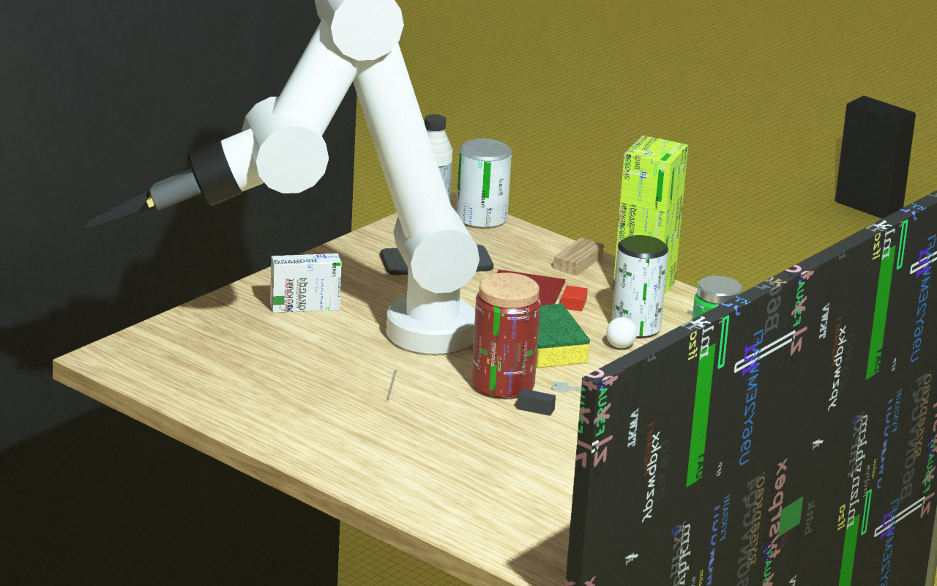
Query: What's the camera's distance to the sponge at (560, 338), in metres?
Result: 3.57m.
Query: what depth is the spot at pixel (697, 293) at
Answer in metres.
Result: 3.56m.
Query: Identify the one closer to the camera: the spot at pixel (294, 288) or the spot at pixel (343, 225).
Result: The spot at pixel (294, 288).
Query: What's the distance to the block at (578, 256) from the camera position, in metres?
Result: 3.83m.
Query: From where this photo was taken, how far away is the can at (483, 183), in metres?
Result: 3.91m.
